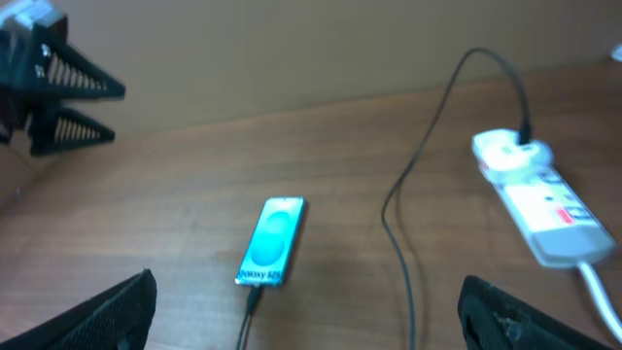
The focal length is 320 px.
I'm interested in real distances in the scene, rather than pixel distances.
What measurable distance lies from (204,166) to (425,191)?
0.438 meters

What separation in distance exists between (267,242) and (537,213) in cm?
33.1

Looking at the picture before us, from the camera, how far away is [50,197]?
76.4cm

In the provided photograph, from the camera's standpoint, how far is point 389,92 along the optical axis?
65.1 cm

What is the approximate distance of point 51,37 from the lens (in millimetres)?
260

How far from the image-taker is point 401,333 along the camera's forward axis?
0.318 m

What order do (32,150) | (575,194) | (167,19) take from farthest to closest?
(167,19) → (575,194) → (32,150)

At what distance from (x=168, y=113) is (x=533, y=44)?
79.5 centimetres

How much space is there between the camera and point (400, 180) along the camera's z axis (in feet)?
1.536

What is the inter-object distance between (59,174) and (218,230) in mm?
635

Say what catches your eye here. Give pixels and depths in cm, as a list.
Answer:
- table (301,146): 60.7 cm

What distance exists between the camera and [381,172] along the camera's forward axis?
493 millimetres

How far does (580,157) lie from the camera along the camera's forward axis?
40.6 centimetres

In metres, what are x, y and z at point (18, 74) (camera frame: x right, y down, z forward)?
(-0.218, -0.075, 0.236)

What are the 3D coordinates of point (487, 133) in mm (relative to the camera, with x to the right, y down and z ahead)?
(256, -58, 448)

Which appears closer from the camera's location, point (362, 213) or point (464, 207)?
point (464, 207)

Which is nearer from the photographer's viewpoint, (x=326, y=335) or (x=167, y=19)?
(x=326, y=335)

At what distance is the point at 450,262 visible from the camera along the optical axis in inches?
14.05
